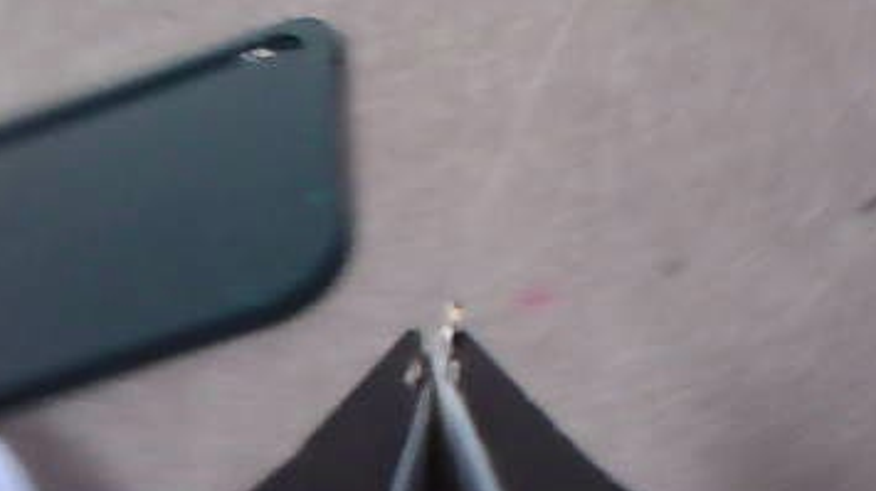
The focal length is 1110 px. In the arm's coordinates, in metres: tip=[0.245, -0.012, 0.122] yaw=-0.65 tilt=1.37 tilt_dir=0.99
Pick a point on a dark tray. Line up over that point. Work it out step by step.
Dark tray: at (70, 233)
Where the gripper would land: below the picture
Offset right in the picture ≈ -0.167 m
Offset up in the picture ≈ 0.210 m
Picture right, in the arm's axes = (cos(yaw), sin(yaw)) = (cos(-0.65), sin(-0.65)) = (0.796, -0.605)
Picture up, in the arm's axes = (-sin(yaw), cos(yaw)) = (0.605, 0.796)
Move = offset right × picture right + offset up × picture up = -0.167 × (0.796, -0.605) + 0.210 × (0.605, 0.796) = (-0.006, 0.268) m
Goal = tip + move = (0.245, -0.012) + (-0.006, 0.268) = (0.239, 0.256) m
Length of the move = √((-0.006)² + 0.268²) = 0.268 m
Lined up before moving (within 0.02 m)? 0.268 ≥ 0.02, so no
